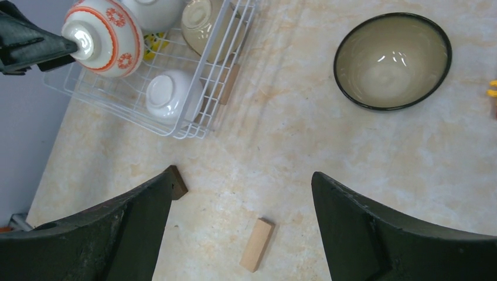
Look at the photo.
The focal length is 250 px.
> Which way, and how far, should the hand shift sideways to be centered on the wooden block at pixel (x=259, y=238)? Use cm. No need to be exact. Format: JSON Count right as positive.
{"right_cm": 2}
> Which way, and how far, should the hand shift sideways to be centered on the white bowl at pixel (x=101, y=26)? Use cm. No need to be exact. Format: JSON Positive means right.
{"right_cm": -19}
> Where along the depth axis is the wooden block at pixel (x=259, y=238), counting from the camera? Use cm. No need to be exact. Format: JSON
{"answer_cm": 37}
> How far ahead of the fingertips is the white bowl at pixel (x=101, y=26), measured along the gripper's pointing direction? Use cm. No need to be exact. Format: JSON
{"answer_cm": 25}
